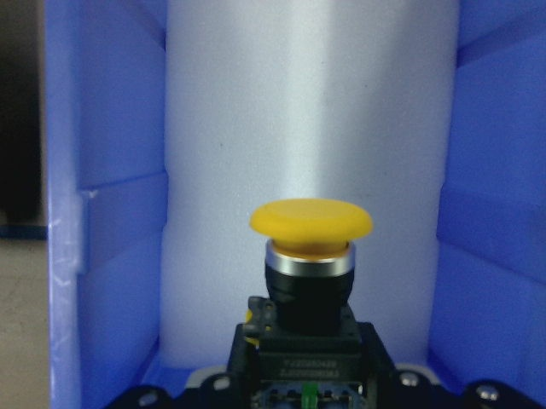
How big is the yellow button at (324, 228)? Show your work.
Physical size ≈ 4.1 cm
Edges: (253, 228), (371, 228)
Apparent size = 371 - 253 = 118 px
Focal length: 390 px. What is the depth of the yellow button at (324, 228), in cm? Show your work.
Depth = focal length × physical size / apparent size = 390 × 4.1 / 118 = 13.6 cm
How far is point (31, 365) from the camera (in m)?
0.271
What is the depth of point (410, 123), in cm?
24.7
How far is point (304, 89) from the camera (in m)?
0.242
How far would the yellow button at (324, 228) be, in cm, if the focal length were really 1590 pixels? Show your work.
Depth = focal length × physical size / apparent size = 1590 × 4.1 / 118 = 55.2 cm
